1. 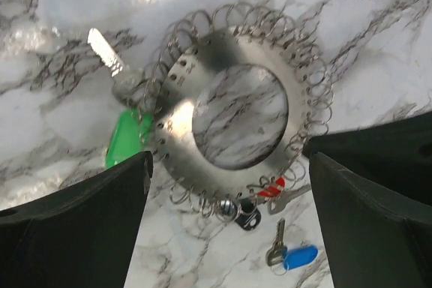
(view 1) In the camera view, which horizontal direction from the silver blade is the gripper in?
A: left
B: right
B
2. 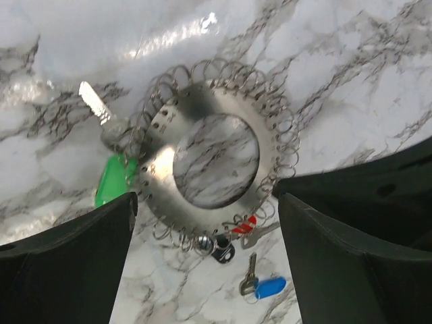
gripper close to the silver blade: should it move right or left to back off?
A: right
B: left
A
